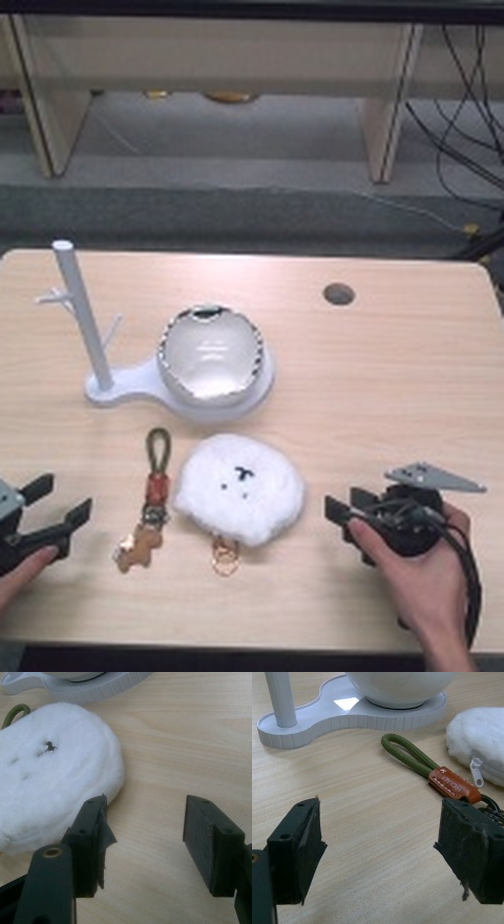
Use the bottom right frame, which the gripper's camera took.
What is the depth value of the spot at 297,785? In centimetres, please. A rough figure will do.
roughly 18 cm
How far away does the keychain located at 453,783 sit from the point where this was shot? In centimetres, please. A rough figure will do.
roughly 18 cm
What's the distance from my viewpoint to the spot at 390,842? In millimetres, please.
roughly 148 mm
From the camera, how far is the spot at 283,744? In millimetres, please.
roughly 210 mm
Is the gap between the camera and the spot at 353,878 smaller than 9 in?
yes
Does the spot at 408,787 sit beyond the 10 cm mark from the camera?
yes
